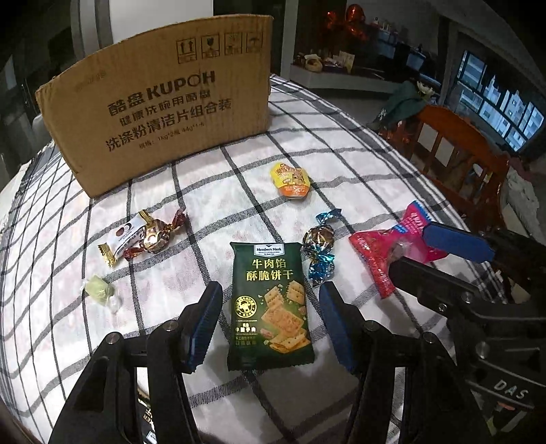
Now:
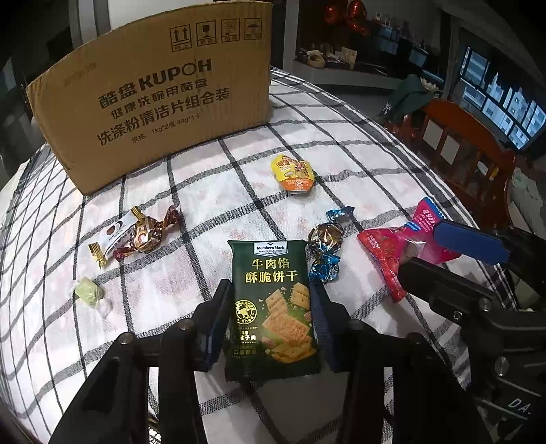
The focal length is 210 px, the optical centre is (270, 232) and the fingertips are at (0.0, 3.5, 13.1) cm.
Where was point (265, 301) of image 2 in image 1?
[264, 297]
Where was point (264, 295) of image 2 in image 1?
[263, 291]
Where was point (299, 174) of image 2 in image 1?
[296, 181]
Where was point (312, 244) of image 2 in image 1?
[307, 247]
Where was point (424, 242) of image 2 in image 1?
[411, 243]
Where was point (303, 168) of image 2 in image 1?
[300, 175]
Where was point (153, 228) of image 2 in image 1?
[162, 230]
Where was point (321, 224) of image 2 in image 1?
[314, 228]
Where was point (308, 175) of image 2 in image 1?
[304, 182]
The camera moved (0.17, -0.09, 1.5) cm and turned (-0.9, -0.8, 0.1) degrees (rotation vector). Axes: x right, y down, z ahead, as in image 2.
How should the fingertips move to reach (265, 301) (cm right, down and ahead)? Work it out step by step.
In image 1: (264, 297)
Lens distortion: small
Without the rotation = (264, 297) rotated by (0.9, 0.8, -0.1) degrees = (267, 293)
Shift in y = 293 - 301 = -8 px, too small to triangulate
Estimated depth ≈ 11.2 cm
Right of the camera = (x - centre x) · depth / focal length = (265 - 270) · 11.2 / 210 = -0.3 cm
Down from the camera = (y - centre y) · depth / focal length = (301 - 232) · 11.2 / 210 = 3.7 cm
From the fingertips = (right, down, depth) - fingertips = (-0.3, 3.7, 11.2) - (0.0, 3.5, 13.1) = (-0.3, 0.2, -1.9) cm
Between the fingers? yes
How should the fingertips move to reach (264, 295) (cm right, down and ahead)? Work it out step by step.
In image 1: (263, 291)
Lens distortion: small
Without the rotation = (263, 291) rotated by (0.9, 0.8, -0.1) degrees = (266, 287)
Shift in y = 287 - 295 = -8 px, too small to triangulate
Estimated depth ≈ 11.4 cm
Right of the camera = (x - centre x) · depth / focal length = (264 - 270) · 11.4 / 210 = -0.3 cm
Down from the camera = (y - centre y) · depth / focal length = (295 - 232) · 11.4 / 210 = 3.4 cm
From the fingertips = (right, down, depth) - fingertips = (-0.3, 3.4, 11.4) - (0.0, 3.5, 13.1) = (-0.3, -0.1, -1.7) cm
Between the fingers? yes
